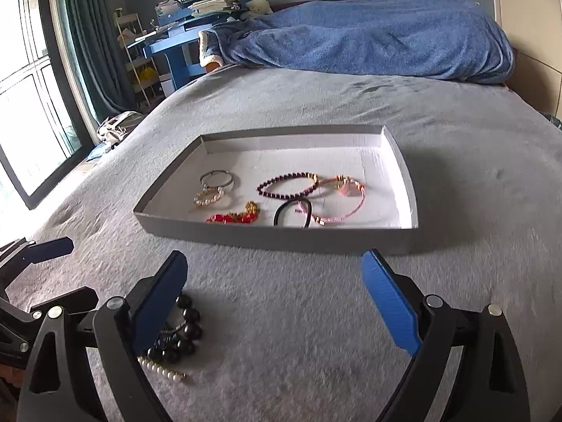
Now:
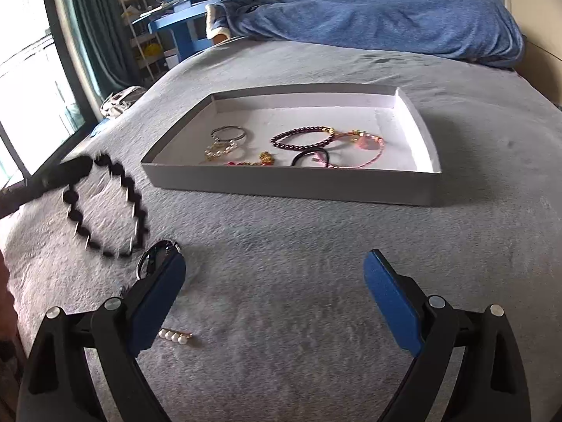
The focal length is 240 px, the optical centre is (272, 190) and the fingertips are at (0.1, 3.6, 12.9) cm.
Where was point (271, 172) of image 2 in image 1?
[254, 230]
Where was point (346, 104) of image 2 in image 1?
[332, 145]
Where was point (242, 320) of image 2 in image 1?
[228, 365]
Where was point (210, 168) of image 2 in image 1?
[198, 223]
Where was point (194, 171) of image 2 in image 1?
[183, 225]
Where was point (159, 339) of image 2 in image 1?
[157, 377]
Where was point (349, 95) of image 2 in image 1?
[336, 135]
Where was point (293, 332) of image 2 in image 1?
[272, 376]
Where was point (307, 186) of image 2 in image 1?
[288, 242]
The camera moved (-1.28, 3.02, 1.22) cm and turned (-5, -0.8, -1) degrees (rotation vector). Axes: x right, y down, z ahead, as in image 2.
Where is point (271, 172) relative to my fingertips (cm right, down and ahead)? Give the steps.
In image 1: (254, 230)
Lens distortion: small
Without the rotation = (254, 230) rotated by (5, 0.8, 1) degrees = (257, 208)
Disparity in y = 208 - 172 = 36 px
Pixels from centre = 208 - 190 = 18 px
Depth = (focal length * move down - pixels from centre * move ahead) / disparity = (240 * 3.02 - 18 * 1.22) / 36 = (724.8 - 21.96) / 36 = 702.84 / 36 = 19.5 cm
Right of the camera = (x - centre x) * depth / focal length = (271 - 272) * 19.5 / 240 = -0.1 cm
Down from the camera = (y - centre y) * depth / focal length = (172 - 190) * 19.5 / 240 = -1.5 cm
Offset = (right, down, depth) - fingertips = (-0.1, -1.5, 19.5) - (0.1, 3.6, 12.9) = (-0.2, -5.1, 6.6) cm
Would closing now pinch that exact spot? no
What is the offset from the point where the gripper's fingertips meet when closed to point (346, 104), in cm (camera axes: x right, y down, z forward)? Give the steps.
In image 1: (332, 145)
Lens distortion: too large to triangulate
Depth ≈ 31.5 cm
Right of the camera ≈ 10.6 cm
Down from the camera ≈ -12.2 cm
Offset = (right, down, depth) - fingertips = (10.6, -12.2, 31.5) - (0.1, 3.6, 12.9) = (10.5, -15.8, 18.6) cm
Would closing now pinch that exact spot? no
